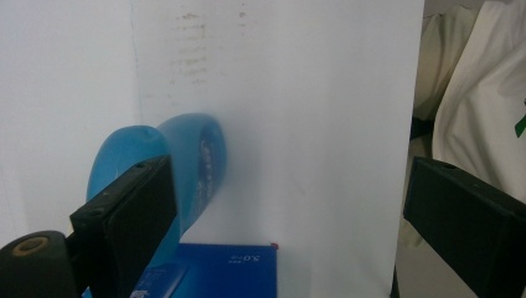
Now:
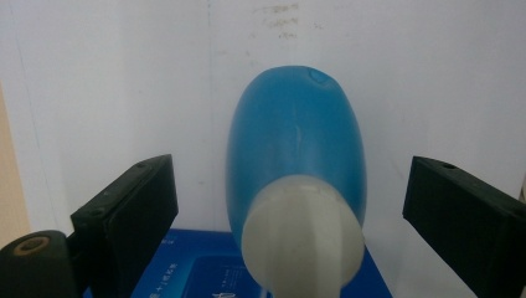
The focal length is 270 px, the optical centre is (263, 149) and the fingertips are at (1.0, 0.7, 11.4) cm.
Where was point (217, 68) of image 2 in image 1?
[145, 108]
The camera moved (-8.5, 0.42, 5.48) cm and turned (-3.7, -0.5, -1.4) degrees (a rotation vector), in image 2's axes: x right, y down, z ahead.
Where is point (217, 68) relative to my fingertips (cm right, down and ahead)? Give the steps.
In image 1: (145, 108)
Lens distortion: small
Without the rotation = (145, 108) rotated by (3.7, 0.5, 1.4) degrees = (148, 87)
Shift in x = 148 - 217 = -69 px
Pixels from centre = 148 - 263 = -115 px
Depth = (focal length × move right - pixels from centre × move ahead) / shift = (270 × (-8.5) - (-115) × 5.48) / (-69) = (-2295 - (-630.2)) / (-69) = -1664.8 / (-69) = 24.1 cm
Right of the camera = (x - centre x) × depth / focal length = (217 - 263) × 24.1 / 270 = -4.1 cm
Down from the camera = (y - centre y) × depth / focal length = (68 - 149) × 24.1 / 270 = -7.2 cm
Offset = (right, down, depth) - fingertips = (-4.1, -7.2, 24.1) - (1.0, 0.7, 11.4) = (-5.1, -7.9, 12.7) cm
Between the fingers? no
